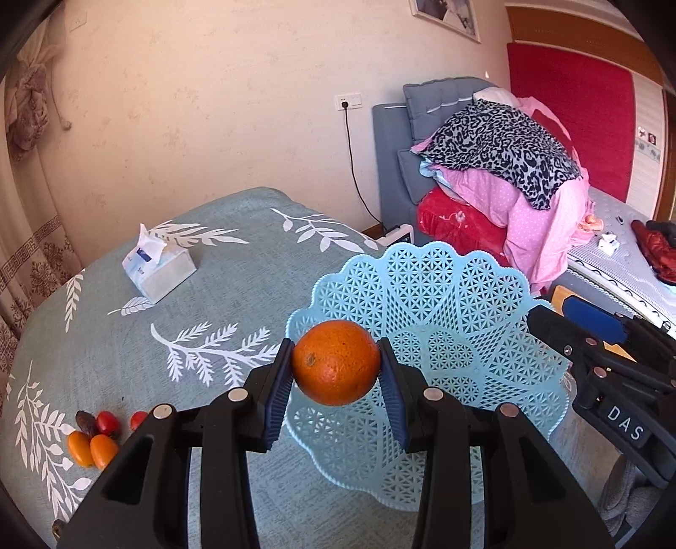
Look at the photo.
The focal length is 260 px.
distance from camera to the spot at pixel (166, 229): 45 cm
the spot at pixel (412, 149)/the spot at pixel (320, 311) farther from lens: The spot at pixel (412, 149)
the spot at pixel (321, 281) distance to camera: 22 cm
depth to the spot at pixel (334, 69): 104 cm
